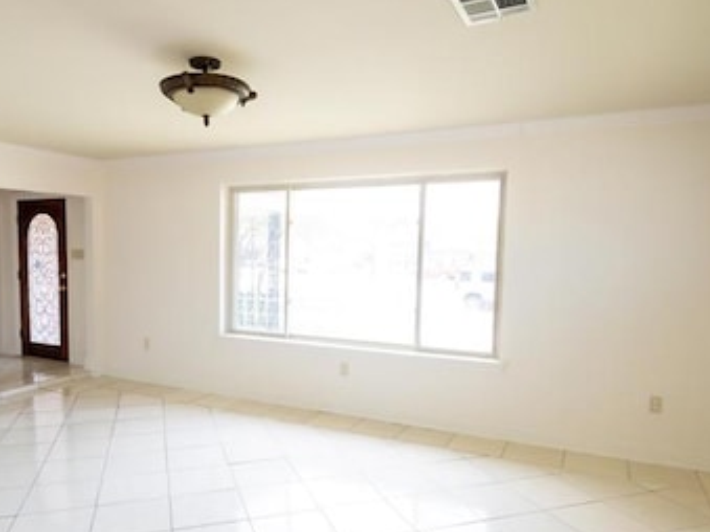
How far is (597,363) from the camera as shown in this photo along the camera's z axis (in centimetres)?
399

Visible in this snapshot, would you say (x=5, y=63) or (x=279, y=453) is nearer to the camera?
(x=5, y=63)

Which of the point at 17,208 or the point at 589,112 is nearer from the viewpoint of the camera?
the point at 589,112

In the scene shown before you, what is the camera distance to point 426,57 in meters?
2.96

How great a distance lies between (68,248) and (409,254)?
415cm

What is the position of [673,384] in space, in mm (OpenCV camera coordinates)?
(2147, 818, 3787)

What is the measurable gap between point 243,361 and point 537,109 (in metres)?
3.32

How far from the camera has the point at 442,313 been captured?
15.2 feet

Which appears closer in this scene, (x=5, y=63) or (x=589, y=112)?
(x=5, y=63)

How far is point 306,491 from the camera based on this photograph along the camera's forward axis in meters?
3.17

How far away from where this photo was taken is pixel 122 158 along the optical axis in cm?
586

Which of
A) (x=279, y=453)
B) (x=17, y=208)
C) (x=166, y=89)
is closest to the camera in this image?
(x=166, y=89)

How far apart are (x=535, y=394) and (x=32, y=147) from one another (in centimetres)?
494

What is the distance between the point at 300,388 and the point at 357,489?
1.92 meters

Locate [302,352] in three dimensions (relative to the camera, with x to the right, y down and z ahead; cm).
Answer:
(-49, 82, 508)

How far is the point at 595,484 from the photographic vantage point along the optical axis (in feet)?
11.1

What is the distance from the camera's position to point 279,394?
16.9ft

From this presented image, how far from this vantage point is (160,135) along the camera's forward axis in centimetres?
477

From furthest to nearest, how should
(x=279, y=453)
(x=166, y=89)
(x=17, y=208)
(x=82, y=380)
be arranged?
(x=17, y=208), (x=82, y=380), (x=279, y=453), (x=166, y=89)

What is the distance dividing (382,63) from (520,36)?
695 mm

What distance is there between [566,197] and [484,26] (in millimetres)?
1883

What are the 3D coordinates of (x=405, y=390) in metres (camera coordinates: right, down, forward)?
(0.42, 1.06, 4.62)

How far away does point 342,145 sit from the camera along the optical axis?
490cm
